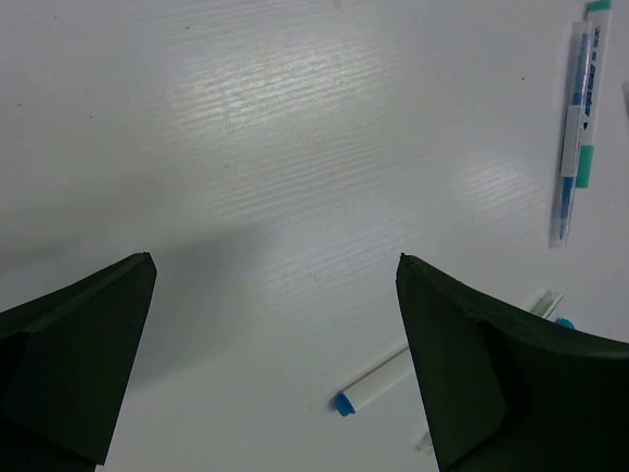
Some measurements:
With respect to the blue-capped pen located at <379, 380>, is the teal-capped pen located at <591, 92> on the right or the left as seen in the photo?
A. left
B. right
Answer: B
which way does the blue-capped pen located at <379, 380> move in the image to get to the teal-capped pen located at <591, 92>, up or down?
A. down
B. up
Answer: B
